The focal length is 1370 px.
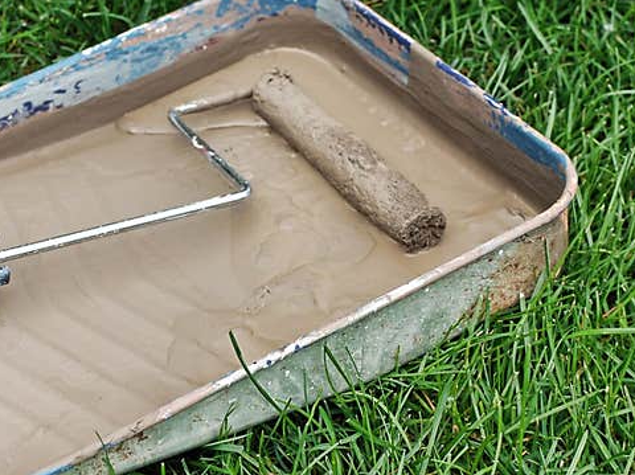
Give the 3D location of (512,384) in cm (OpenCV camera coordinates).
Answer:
(32, 24, 225)

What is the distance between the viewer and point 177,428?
2.03 metres

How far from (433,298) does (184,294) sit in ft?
1.49

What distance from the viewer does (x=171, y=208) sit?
8.18 feet

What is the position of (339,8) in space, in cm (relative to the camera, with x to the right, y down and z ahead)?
(4, -46, 276)

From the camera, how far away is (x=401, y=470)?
6.90 ft

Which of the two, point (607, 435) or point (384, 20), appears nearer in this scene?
point (607, 435)

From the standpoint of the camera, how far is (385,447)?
7.03 ft

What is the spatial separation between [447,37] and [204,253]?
29.8 inches

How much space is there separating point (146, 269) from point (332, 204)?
372 millimetres

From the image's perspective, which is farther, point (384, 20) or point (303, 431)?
point (384, 20)

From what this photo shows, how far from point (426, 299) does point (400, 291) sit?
0.08 meters

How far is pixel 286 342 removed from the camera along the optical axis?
7.51ft

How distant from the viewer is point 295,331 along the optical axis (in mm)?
2302

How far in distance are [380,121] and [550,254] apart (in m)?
0.53

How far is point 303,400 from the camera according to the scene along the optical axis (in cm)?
216

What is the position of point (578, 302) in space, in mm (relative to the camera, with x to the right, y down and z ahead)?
(448, 112, 2376)

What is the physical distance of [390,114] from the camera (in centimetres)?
271

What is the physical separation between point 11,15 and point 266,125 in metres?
0.64

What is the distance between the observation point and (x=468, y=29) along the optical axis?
9.39ft
